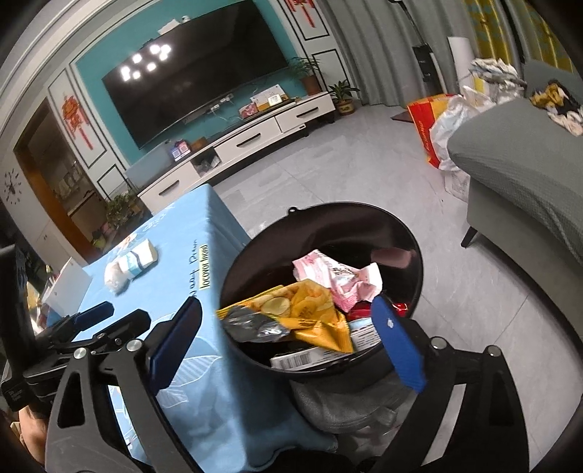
What's the depth to the surface at column 318, row 203?
43.0 inches
What's the camera depth reading for the surface at column 232, row 337?
7.9 inches
Estimate the distance from the camera to the yellow snack bag seen at column 310, row 313.
9.0 inches
I'd like the distance from the camera to the surface at column 423, row 83.
51.8 inches
What is the distance between the camera and the black trash bin seen at column 407, row 233?
8.0 inches
